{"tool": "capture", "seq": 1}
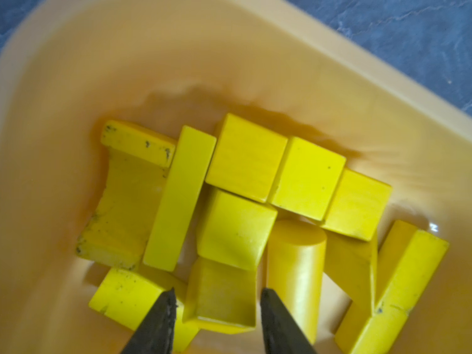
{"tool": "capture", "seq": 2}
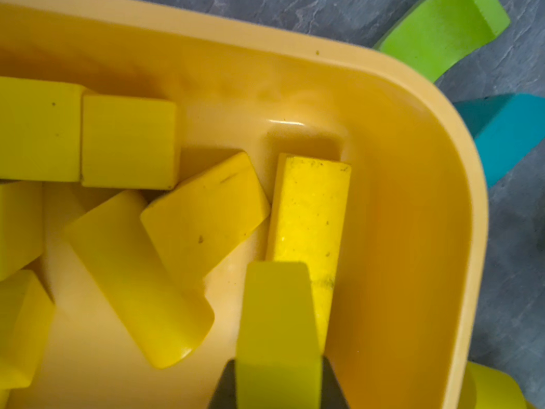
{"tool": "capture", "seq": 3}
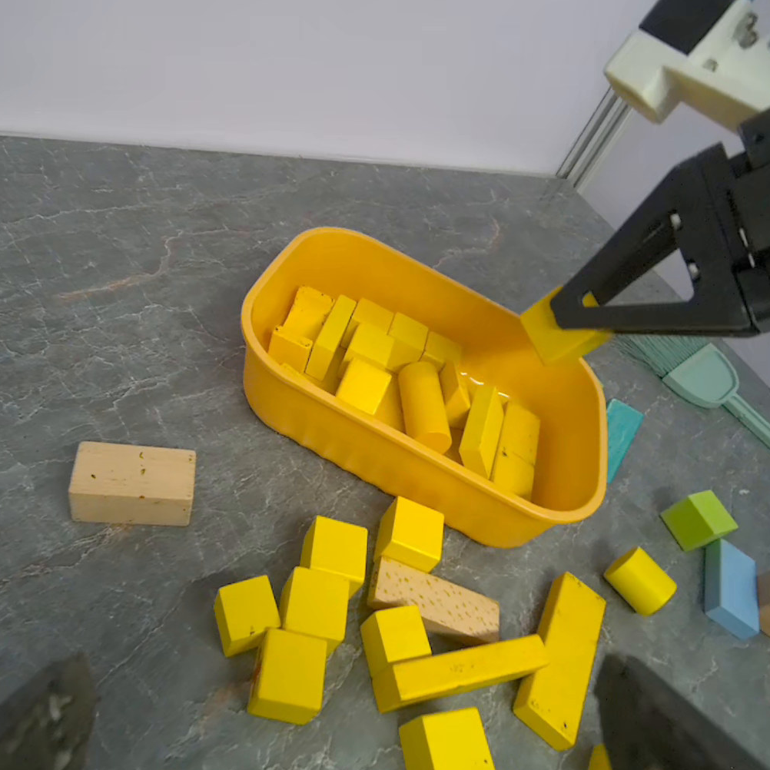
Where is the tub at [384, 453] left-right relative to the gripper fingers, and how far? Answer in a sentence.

In the left-right direction, the tub at [384, 453] is displaced from the claw by 0.032 m to the right.

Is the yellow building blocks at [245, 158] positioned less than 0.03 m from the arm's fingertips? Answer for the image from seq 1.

nope

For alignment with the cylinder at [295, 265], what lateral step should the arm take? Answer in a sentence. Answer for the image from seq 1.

Seen from the wrist camera, the cylinder at [295, 265] is offset from the fingertips by 0.041 m to the right.

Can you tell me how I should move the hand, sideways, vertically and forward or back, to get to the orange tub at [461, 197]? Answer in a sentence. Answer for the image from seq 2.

My fingers reach the orange tub at [461, 197] once I move 0.057 m to the right, 0.037 m up and 0.028 m forward.

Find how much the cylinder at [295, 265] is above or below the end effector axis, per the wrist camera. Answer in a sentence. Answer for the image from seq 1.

In the wrist view, the vertical jog that puts the tool tip in line with the cylinder at [295, 265] is 0.007 m up.

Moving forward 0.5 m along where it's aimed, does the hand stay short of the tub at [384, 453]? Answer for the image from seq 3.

nope

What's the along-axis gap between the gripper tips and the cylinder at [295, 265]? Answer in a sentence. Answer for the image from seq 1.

Projected onto the approach axis, the distance from the fingertips to the cylinder at [295, 265] comes to 0.014 m.

